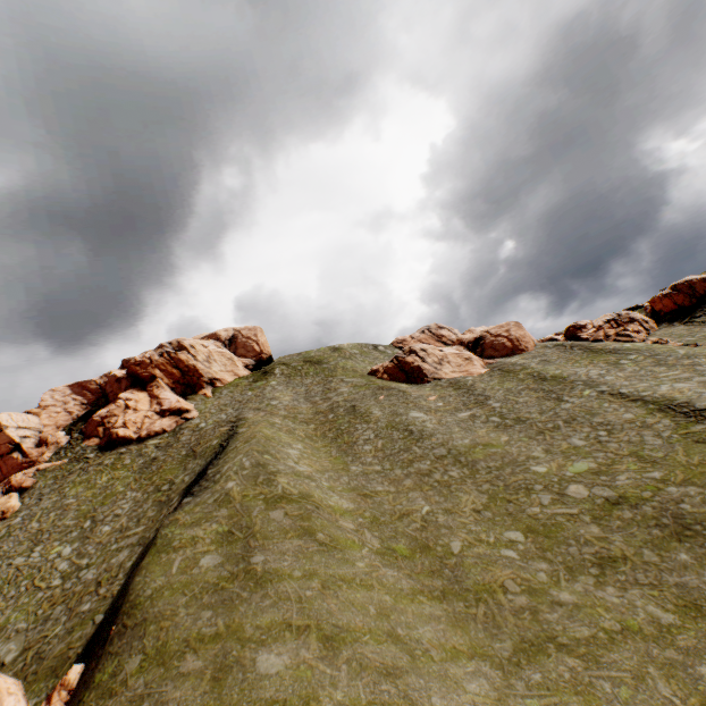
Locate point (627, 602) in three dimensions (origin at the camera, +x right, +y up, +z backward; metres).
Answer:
(11.98, -10.93, -15.88)

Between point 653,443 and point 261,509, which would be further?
point 653,443

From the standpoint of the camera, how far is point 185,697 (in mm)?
12546

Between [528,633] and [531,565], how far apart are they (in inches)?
164

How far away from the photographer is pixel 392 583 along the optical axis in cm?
1833

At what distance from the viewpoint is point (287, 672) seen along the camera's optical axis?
13042mm

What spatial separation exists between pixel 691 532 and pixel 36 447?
70.6m

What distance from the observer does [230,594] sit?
17.2 meters

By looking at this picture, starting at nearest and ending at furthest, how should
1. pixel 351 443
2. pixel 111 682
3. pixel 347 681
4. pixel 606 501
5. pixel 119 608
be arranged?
pixel 347 681, pixel 111 682, pixel 119 608, pixel 606 501, pixel 351 443

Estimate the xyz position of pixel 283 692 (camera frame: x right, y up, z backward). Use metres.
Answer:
(-2.37, -11.58, -12.39)

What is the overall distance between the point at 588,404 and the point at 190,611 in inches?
1326

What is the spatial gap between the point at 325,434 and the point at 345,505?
1542cm

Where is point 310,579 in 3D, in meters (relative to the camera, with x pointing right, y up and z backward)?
(-2.08, -11.11, -17.80)

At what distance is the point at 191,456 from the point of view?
41.7 meters

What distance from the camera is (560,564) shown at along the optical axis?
1858cm

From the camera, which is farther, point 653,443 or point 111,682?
point 653,443

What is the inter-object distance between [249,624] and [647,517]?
21.1 m

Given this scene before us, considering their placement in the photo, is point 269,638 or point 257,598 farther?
point 257,598

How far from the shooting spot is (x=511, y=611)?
54.0ft

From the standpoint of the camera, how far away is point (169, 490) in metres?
36.0

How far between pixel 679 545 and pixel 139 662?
82.2 ft

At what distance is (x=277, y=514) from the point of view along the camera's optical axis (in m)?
23.0

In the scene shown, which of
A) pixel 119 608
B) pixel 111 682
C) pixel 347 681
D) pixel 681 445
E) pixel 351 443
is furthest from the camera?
pixel 351 443
